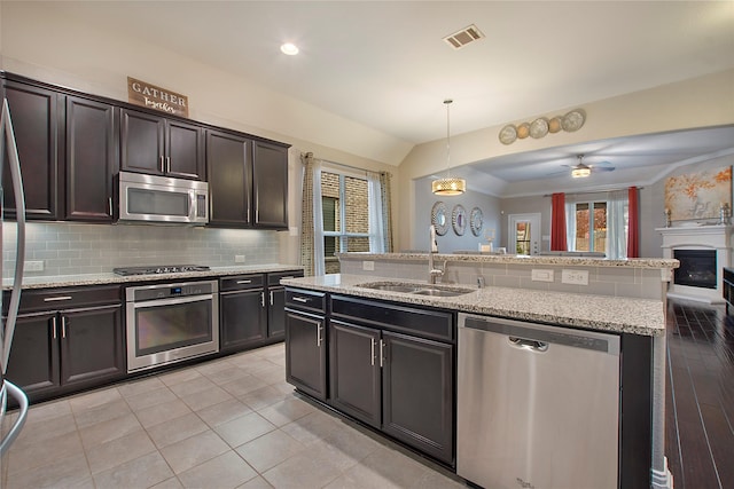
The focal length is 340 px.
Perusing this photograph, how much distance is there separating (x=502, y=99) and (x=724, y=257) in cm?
543

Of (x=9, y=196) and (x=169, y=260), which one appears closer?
(x=9, y=196)

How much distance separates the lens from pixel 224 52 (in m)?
3.21

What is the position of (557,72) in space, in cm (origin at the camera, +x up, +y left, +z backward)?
(186, -207, -364)

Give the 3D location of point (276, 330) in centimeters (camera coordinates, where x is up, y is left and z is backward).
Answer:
(-100, 105, -392)

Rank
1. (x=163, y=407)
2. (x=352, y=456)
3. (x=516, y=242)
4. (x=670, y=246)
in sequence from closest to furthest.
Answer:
(x=352, y=456) → (x=163, y=407) → (x=670, y=246) → (x=516, y=242)

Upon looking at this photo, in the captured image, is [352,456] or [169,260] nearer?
[352,456]

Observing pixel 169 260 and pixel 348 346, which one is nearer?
pixel 348 346

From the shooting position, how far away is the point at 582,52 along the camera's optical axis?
325 cm

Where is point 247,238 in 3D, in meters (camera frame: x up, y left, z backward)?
(0.07, 1.53, -4.27)

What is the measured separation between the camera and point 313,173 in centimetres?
490

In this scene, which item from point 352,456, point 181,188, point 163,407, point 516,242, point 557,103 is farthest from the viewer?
point 516,242

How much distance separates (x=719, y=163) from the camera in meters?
6.16

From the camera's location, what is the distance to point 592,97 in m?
4.24

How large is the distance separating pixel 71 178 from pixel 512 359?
138 inches

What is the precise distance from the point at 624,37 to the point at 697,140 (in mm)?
4041

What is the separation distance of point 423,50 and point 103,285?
354 cm

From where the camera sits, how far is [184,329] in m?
3.21

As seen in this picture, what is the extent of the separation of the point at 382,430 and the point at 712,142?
7343 mm

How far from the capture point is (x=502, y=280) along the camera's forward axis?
7.27 feet

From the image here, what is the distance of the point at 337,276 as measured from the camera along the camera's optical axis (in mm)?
2957

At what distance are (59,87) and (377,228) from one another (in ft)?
14.3

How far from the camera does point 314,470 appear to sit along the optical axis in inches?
71.6
